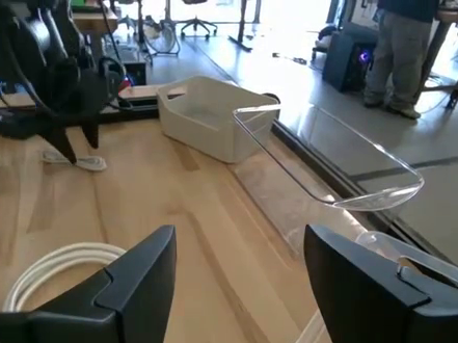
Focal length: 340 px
the white bin @ 231,141 from gripper fingertips	43 centimeters
